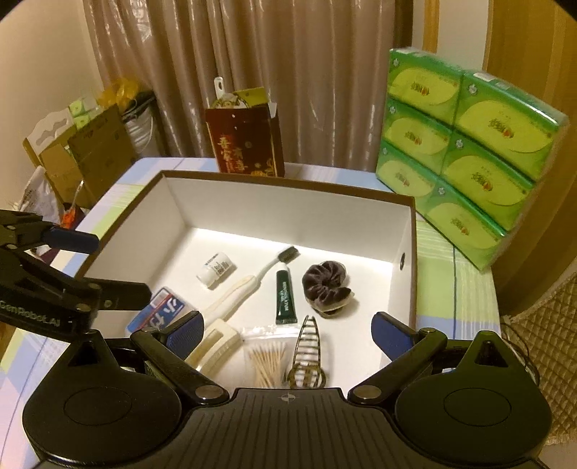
(1) How far do you reckon the dark scrunchie at (326, 283) is from the point at (489, 259), in cm? No need to be exact.
Solution: They're about 23 centimetres apart.
(2) Tell me the distance from the viewpoint to the green tube at (285, 301). In cm, please. No need to be exact.
Solution: 31 centimetres.
(3) Which of these is closer to the viewer: the toothbrush at (249, 281) or the metal hair clip at (307, 354)?
Solution: The closer one is the metal hair clip.
(4) Check whether the distance from the camera to the point at (407, 232) exceeds 40 centimetres.
Solution: no
(5) From this vantage point, how far off is the brown-rimmed white box at (281, 213), in cm? No need to be exact.
Solution: 33 centimetres from the camera.
(6) Roughly how far is the metal hair clip at (307, 354) from the dark red gift box at (247, 143) in the actual scene, in cm? No need to be exact.
Solution: Close to 30 centimetres.
(7) Can you tell how far the cream clip at (216, 346) is from the camera, in cm? No need to be exact.
Solution: About 27 centimetres.
(8) How much distance lies between the cream clip at (216, 346) and the toothbrush at (249, 281), point to point, in cm? No need to be exact.
Solution: roughly 9 centimetres
